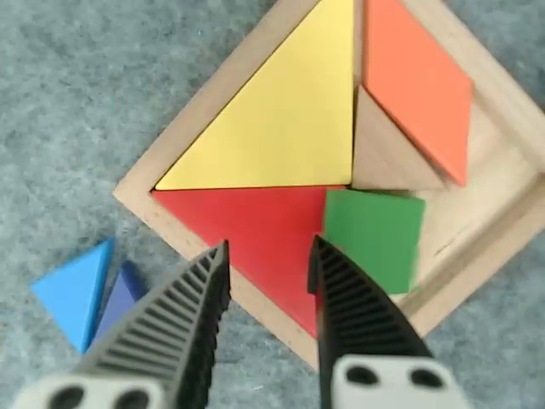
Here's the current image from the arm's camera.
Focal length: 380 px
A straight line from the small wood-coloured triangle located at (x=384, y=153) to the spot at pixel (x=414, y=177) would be 14 millimeters long.
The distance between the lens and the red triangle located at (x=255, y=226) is 137 millimeters.
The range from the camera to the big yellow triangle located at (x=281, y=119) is 130 millimeters.
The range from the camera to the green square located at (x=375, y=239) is 135 millimeters.
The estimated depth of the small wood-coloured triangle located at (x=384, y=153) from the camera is 132 millimeters.
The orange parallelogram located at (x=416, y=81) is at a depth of 127 millimeters.
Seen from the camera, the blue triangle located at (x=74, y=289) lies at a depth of 142 millimeters.
